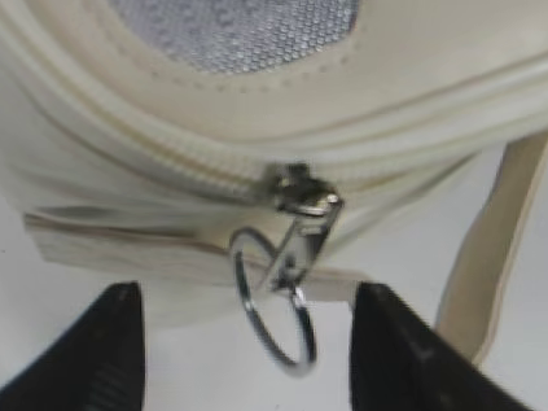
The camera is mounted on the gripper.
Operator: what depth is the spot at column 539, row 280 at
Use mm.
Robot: approx. 257 mm
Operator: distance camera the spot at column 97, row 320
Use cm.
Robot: approx. 10.0 cm
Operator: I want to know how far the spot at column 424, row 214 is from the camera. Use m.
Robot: approx. 0.257 m
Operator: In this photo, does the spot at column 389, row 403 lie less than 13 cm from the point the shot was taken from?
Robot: yes
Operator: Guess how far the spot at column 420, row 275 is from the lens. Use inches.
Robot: approx. 9.8 in
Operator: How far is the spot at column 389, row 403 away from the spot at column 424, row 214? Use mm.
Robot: approx. 165 mm
